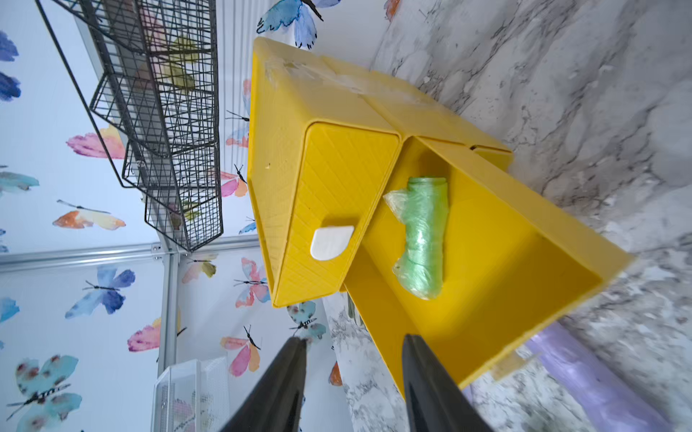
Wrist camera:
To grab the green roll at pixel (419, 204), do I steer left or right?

Right.

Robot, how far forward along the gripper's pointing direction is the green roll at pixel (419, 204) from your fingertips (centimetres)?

13.3 centimetres.

